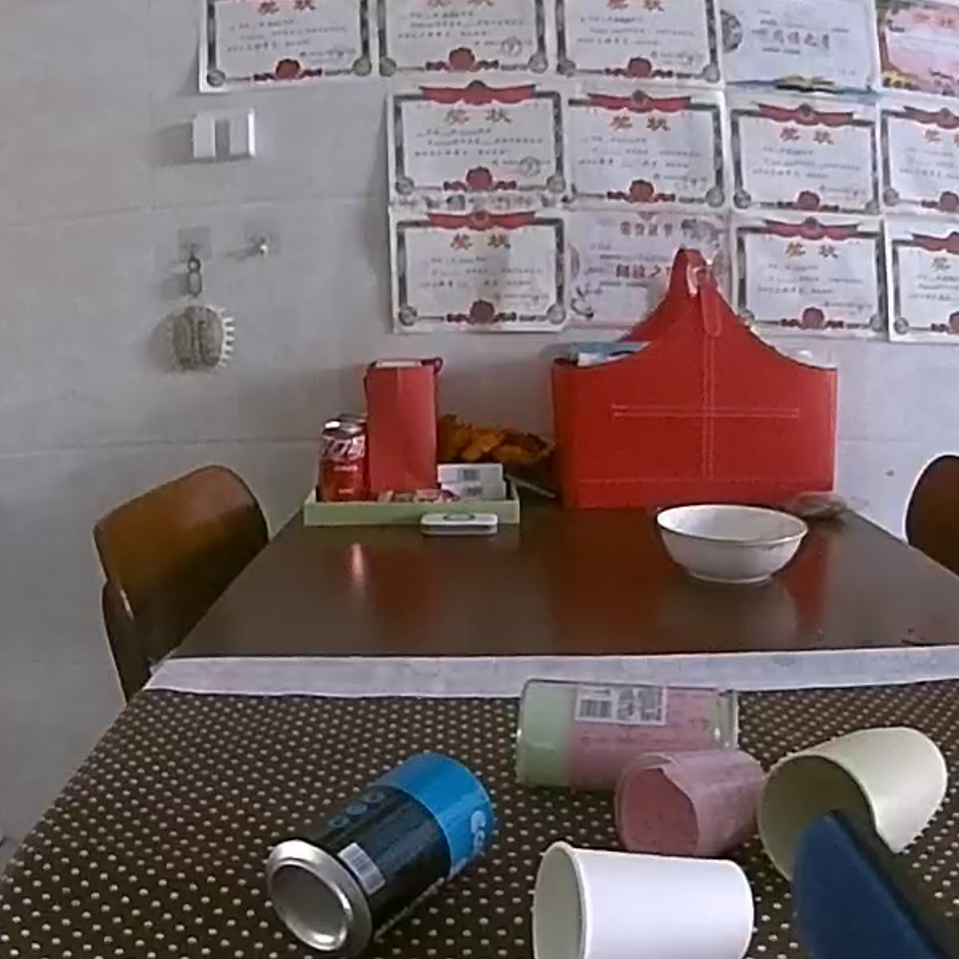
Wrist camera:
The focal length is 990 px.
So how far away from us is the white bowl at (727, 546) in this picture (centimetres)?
98.8 centimetres.
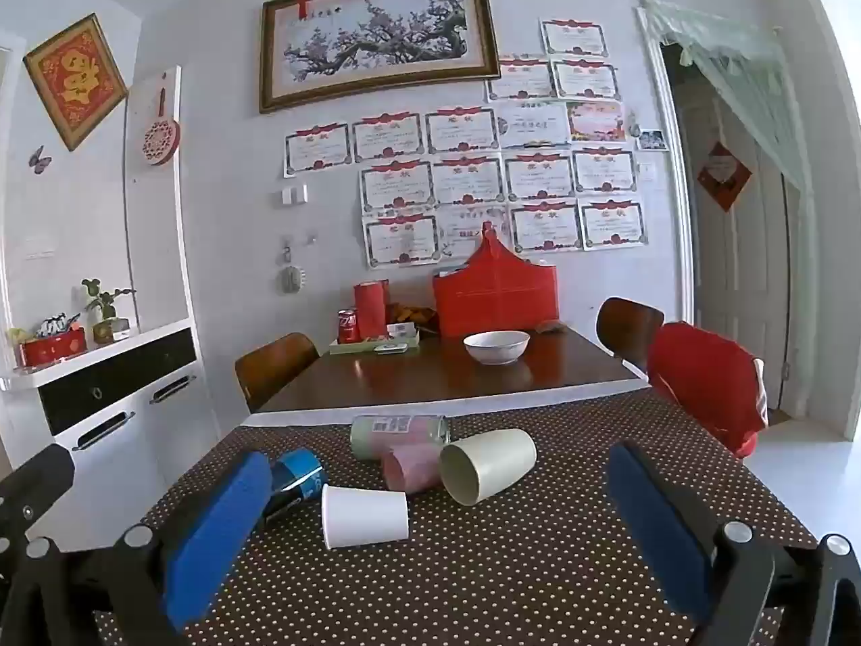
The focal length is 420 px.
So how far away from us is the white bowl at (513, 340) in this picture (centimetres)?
110.0 centimetres.
